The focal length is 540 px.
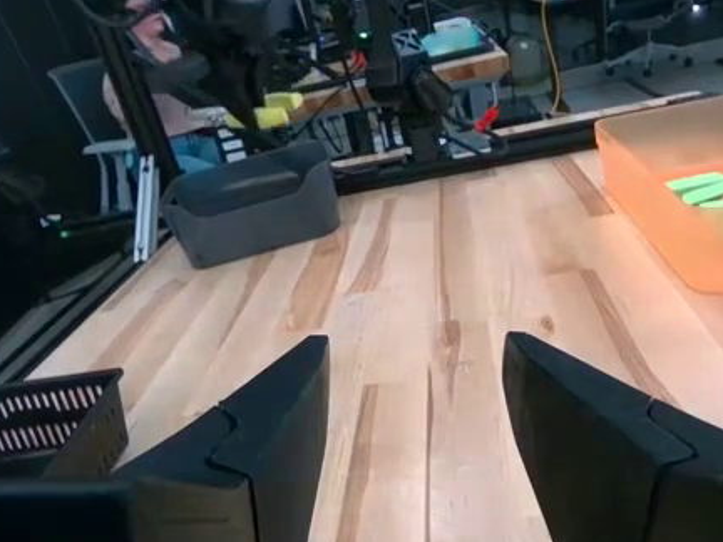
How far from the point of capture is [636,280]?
400mm

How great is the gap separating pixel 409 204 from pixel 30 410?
0.436 metres

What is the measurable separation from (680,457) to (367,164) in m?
0.746

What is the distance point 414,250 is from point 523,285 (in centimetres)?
13.6

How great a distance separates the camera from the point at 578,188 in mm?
582

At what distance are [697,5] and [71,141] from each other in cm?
463.9

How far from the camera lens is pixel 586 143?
0.688 meters

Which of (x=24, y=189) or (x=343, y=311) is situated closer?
(x=343, y=311)

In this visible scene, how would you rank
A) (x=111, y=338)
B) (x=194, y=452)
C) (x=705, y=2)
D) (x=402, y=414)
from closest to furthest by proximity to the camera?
(x=194, y=452) < (x=402, y=414) < (x=111, y=338) < (x=705, y=2)

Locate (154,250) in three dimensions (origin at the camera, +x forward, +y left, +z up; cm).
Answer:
(72.0, 26.9, 2.7)

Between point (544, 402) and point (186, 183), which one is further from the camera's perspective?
point (186, 183)

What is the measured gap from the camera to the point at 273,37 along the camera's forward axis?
53.6 cm

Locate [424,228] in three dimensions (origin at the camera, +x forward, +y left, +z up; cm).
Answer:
(58.2, -6.7, 4.5)

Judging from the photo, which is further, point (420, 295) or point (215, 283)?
point (215, 283)

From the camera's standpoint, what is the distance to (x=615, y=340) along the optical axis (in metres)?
0.345

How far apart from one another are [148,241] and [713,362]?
63.3 cm

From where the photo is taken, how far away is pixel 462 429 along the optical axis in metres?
0.310

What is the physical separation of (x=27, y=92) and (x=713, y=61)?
471.6cm

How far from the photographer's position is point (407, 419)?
0.328 meters

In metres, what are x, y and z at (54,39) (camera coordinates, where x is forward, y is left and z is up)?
(3.419, 1.895, 1.432)

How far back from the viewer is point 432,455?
297mm

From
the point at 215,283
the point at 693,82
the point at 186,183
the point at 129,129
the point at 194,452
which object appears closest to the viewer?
the point at 194,452

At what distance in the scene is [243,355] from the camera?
17.34 inches
